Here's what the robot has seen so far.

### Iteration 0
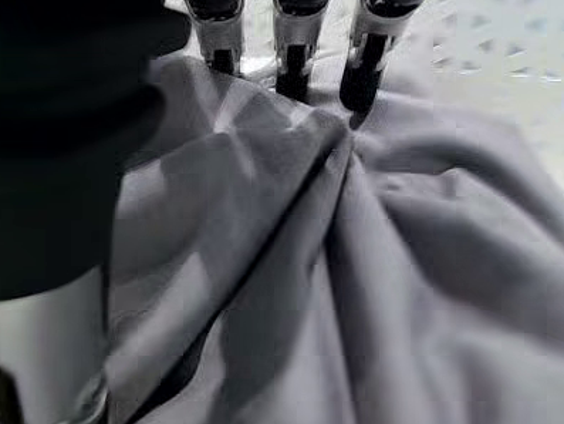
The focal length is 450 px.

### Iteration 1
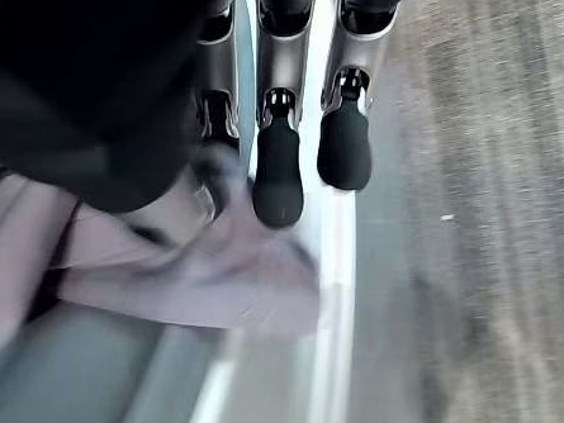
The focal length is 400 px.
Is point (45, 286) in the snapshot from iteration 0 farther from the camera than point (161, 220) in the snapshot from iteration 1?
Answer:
No.
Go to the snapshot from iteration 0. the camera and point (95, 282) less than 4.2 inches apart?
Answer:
Yes.
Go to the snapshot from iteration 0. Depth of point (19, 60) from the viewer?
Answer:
About 1.8 inches.
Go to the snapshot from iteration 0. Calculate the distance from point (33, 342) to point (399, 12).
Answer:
About 4.6 inches.
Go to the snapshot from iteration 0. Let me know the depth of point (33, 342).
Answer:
About 3.0 inches.
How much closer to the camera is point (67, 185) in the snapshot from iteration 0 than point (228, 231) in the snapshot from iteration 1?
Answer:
2.8 inches.
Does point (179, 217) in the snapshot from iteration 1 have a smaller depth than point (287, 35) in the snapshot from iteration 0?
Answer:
Yes.
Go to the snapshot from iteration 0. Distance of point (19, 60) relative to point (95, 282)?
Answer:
About 1.6 inches.
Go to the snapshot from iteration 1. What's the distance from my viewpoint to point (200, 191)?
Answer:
About 4.5 inches.
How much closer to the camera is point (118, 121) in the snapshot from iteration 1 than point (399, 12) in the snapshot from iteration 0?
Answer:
2.4 inches.
